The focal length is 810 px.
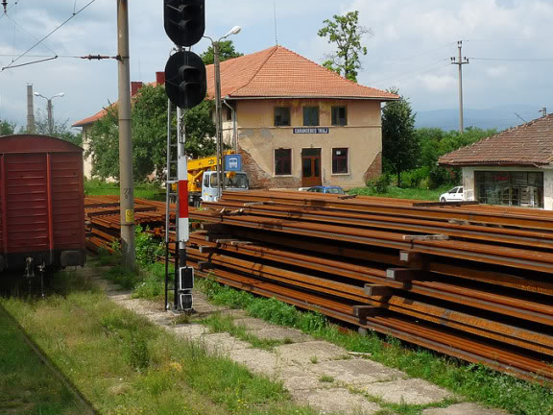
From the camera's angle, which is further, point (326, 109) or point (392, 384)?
point (326, 109)

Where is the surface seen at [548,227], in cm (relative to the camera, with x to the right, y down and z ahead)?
(307, 22, 915)

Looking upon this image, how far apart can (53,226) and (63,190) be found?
68 cm

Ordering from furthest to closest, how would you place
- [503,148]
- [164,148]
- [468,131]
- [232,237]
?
[468,131] > [164,148] > [503,148] > [232,237]

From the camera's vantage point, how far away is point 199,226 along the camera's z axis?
17234 millimetres

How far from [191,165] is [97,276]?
20932 mm

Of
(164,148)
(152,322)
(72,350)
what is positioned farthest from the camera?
(164,148)

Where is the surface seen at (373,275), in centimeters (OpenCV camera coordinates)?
(127, 88, 1057)

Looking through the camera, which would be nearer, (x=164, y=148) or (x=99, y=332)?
(x=99, y=332)

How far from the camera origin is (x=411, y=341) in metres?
9.56

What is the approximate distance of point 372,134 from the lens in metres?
47.1

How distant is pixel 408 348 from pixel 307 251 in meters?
3.69

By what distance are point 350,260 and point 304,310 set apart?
105cm

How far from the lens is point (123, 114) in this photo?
17.3 m

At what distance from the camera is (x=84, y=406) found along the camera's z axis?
8.04 metres

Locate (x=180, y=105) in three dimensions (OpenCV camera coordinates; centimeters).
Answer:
(-146, -155, 1225)

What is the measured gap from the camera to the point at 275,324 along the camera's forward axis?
12.1 meters

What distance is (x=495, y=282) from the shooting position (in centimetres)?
874

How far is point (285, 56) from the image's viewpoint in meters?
49.0

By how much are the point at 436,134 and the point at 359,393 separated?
62.7 meters

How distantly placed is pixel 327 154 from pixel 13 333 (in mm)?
35168

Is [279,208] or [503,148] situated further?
[503,148]

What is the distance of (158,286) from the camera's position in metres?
15.2
